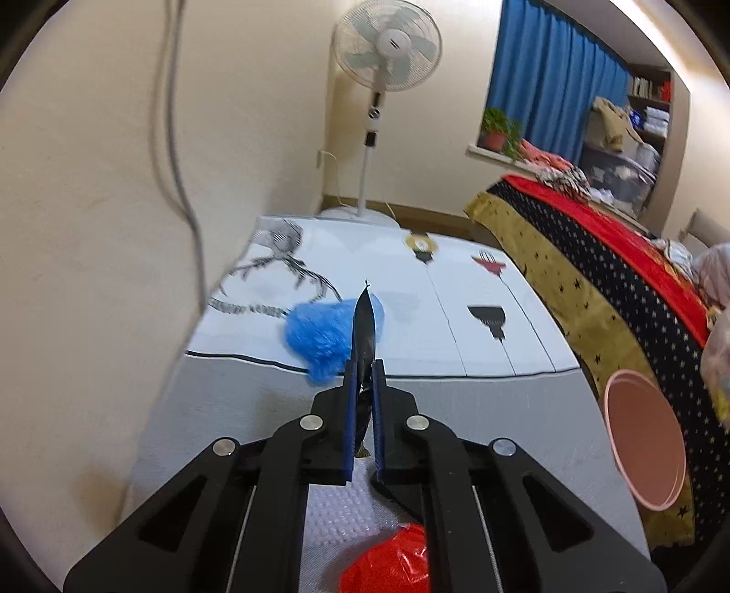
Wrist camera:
Depth of the spot at pixel (249, 411) from the viewer (inches)?
8.0

Depth of the spot at pixel (164, 438) from the viewer (inches)?
6.3

Depth of the spot at pixel (518, 316) from the viewer (inches)?
14.2

Depth of the spot at pixel (192, 325) from the viewer (inches)?
10.3

Depth of the spot at pixel (429, 204) from the viewer (inches)?
59.0

Depth of the spot at pixel (459, 82) from the viewer (inches)?
42.0

